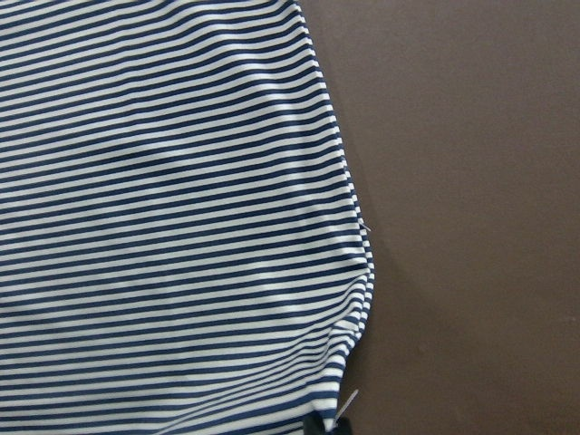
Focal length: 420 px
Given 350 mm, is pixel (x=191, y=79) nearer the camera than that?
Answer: Yes.
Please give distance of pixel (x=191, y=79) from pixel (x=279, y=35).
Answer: 55 mm.
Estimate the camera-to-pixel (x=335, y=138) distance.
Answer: 224 mm.
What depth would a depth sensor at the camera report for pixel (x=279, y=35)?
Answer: 234 mm.
